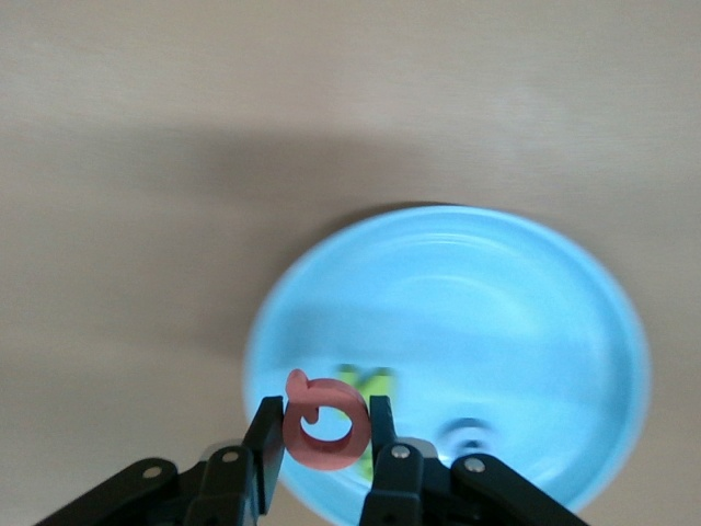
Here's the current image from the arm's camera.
Estimate depth: point (231, 35).
20.3 cm
How far away from the viewer does point (165, 489) sit?
10.5 cm
From the camera, how far is point (275, 361)?
22.7 cm
Give the 3D distance separating the blue plate @ (526, 330) and point (519, 61).
13.4 cm
Kindly provide the distance between point (275, 361) and point (231, 35).
16.5 cm
In this picture, how far from the camera is point (41, 114)?
22.0 cm
